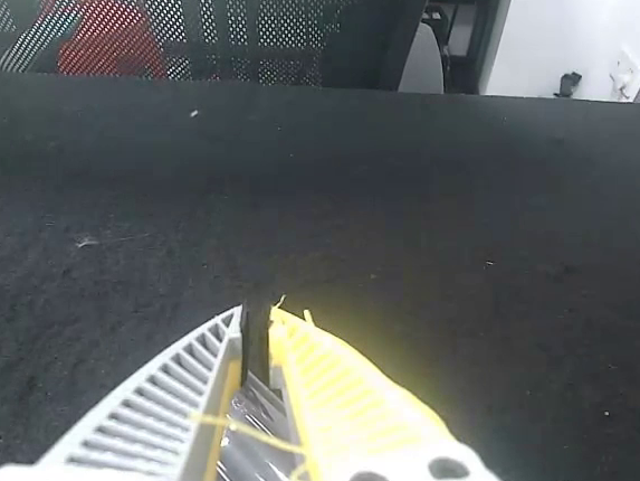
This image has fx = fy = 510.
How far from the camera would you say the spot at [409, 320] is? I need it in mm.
259
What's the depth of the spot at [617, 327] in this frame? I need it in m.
0.257
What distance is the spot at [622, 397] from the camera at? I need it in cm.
22.9
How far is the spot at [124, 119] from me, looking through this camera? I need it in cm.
39.8
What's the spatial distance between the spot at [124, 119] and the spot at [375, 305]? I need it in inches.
10.3
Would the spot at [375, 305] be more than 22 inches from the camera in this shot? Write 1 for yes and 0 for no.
0
